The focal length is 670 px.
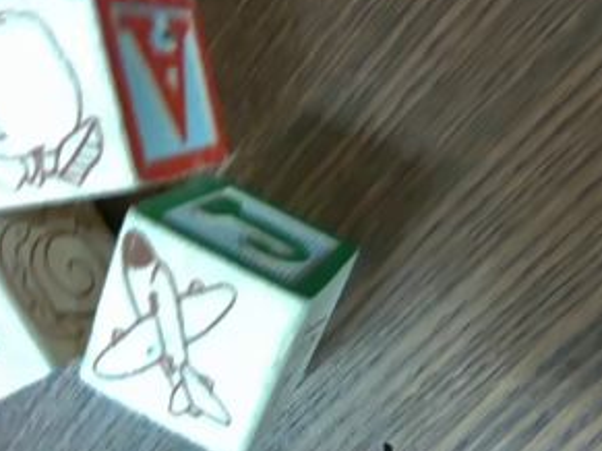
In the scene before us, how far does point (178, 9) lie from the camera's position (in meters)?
0.113

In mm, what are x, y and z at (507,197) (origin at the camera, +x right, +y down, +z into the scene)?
(35, -5, 109)

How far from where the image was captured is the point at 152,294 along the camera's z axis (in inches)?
4.01

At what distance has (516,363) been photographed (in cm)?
11.6

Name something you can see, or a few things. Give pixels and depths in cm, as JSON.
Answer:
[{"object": "red-faced cube", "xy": [75, 87], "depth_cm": 9.7}, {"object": "green-topped airplane cube", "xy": [216, 315], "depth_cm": 9.9}]

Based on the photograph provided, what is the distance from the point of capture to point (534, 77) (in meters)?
0.103

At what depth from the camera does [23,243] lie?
116mm

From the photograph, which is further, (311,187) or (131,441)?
(131,441)

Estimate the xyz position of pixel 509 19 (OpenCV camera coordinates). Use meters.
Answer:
(0.033, -0.032, 0.103)

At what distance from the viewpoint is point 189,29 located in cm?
11.6

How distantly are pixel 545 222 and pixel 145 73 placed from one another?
2.63 inches

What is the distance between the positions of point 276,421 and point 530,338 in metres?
0.053

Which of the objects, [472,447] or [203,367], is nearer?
[203,367]

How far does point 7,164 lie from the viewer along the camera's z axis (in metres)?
0.103

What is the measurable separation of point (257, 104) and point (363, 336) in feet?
0.151

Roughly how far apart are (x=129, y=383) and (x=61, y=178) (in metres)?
0.032

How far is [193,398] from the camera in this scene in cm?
10.3

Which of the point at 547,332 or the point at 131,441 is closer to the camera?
the point at 547,332
